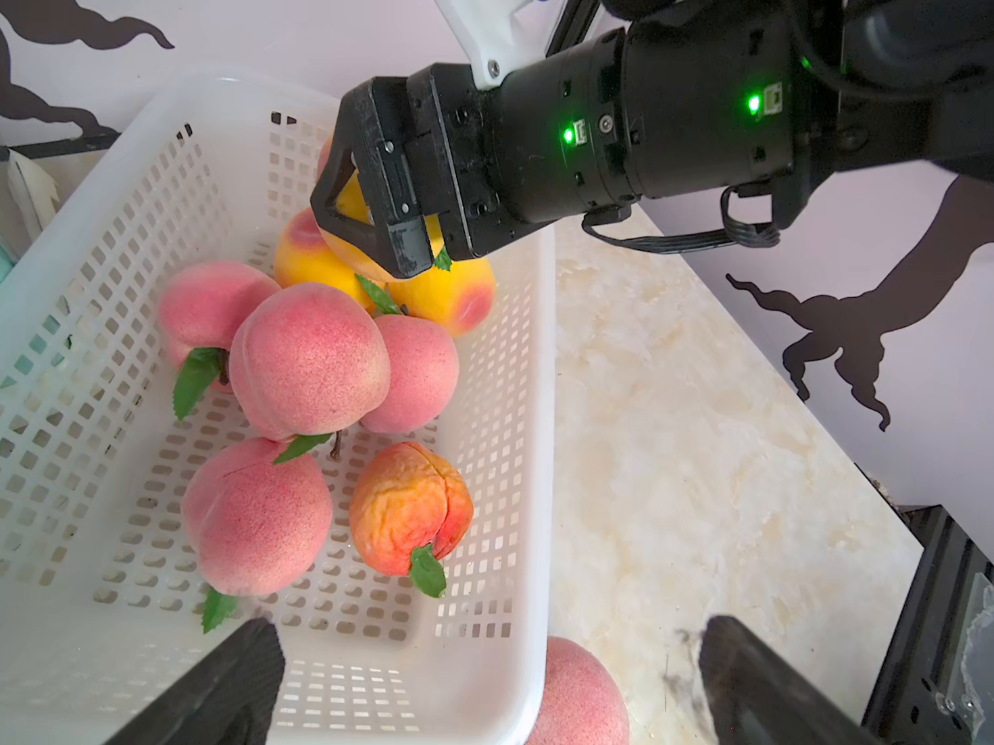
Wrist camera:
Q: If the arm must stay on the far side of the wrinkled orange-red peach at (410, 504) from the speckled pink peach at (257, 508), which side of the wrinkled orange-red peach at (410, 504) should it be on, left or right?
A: right
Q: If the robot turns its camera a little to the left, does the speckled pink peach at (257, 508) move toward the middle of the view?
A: yes
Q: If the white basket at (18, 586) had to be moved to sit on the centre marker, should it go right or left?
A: right
